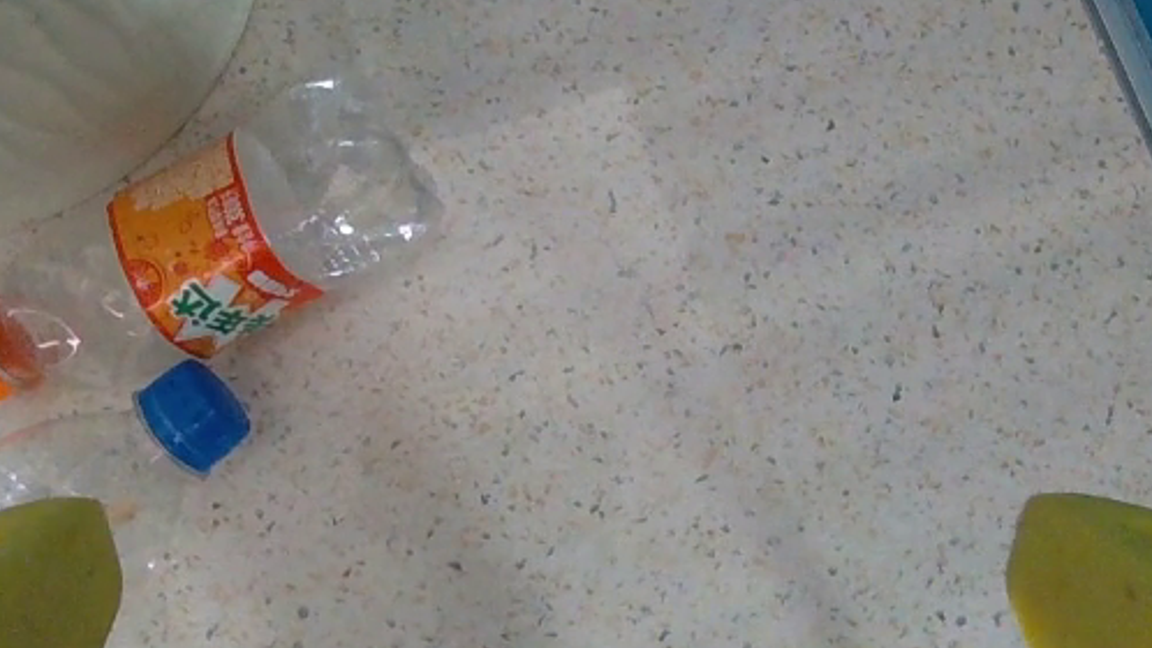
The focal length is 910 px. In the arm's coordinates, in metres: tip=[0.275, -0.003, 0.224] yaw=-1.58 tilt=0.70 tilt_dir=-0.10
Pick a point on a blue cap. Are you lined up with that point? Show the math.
Blue cap: pixel (190, 410)
Going straight down, the gripper lands at: (510, 460)
Error right in the picture ≈ -0.092 m
Error up in the picture ≈ 0.016 m
Picture right, in the arm's axes = (cos(yaw), sin(yaw)) = (cos(-1.58), sin(-1.58)) = (-0.009, -1.000)
Picture up, in the arm's axes = (-sin(yaw), cos(yaw)) = (1.000, -0.009)
Move = error right × picture right + error up × picture up = -0.092 × (-0.009, -1.000) + 0.016 × (1.000, -0.009) = (0.017, 0.092) m
New position = tip + move = (0.275, -0.003) + (0.017, 0.092) = (0.292, 0.089) m
Distance to move = √(0.017² + 0.092²) = 0.094 m
Lined up (within 0.02 m)? 0.094 ≥ 0.02, so no
